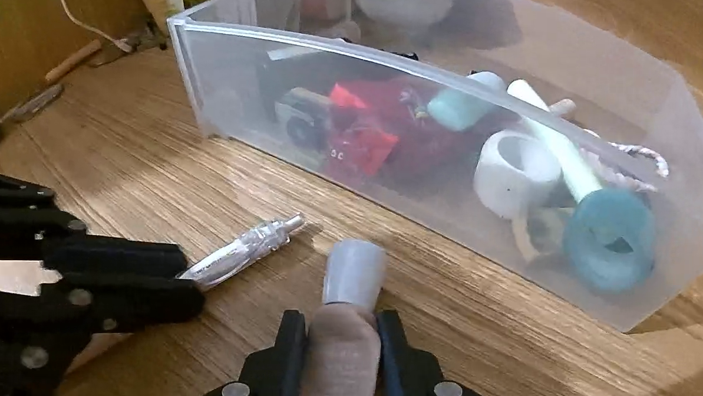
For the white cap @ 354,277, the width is 2 centimetres.
